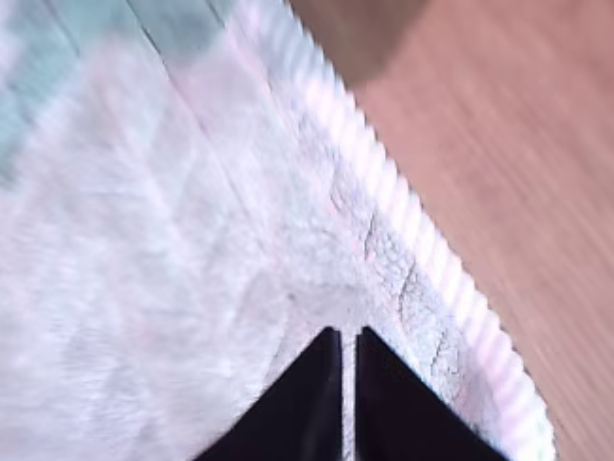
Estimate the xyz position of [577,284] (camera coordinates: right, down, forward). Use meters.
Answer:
(0.077, 0.015, 0.244)

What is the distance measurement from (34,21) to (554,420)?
18.9 centimetres

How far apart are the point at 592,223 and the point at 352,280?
0.241ft

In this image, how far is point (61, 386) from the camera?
0.235 metres

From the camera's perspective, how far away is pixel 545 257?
24.6cm

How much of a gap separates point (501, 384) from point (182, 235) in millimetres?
96

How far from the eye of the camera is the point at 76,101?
249mm

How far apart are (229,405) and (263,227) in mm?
49

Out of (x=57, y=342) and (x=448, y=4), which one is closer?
(x=57, y=342)

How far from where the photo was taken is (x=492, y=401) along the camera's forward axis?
0.231 m

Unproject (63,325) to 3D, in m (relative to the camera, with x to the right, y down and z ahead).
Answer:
(-0.066, 0.026, 0.237)

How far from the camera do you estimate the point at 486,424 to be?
230mm

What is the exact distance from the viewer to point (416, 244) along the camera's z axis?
0.791 feet

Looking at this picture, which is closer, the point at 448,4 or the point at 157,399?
the point at 157,399

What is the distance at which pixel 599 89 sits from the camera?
0.260 meters

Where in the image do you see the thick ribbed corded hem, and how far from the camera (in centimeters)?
(426, 256), 23.9 centimeters

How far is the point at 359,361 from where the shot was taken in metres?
0.116
